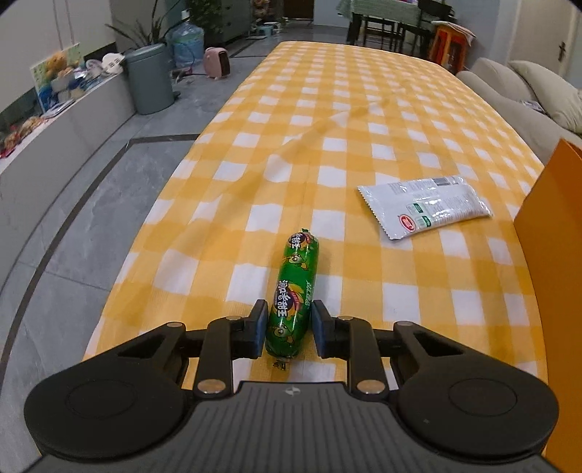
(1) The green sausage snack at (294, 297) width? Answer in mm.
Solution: Approximately 21 mm
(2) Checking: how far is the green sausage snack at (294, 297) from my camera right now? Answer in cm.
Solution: Approximately 14.5 cm
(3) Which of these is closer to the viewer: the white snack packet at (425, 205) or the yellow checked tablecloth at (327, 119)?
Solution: The white snack packet
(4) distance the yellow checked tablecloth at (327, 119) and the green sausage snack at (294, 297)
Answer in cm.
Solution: Approximately 24.8 cm
